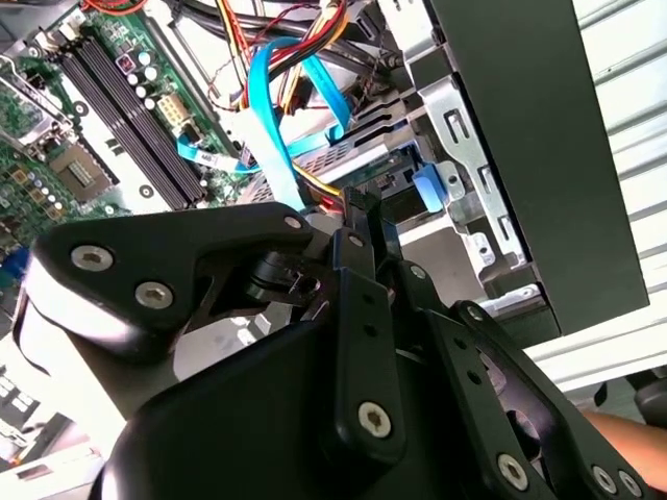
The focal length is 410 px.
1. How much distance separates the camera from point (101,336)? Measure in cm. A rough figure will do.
About 7 centimetres
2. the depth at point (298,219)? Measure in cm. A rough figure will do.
About 12 centimetres
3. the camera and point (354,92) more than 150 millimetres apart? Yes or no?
Yes
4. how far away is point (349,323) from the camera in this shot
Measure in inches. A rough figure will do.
About 3 inches
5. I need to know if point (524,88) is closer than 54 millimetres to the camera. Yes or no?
No
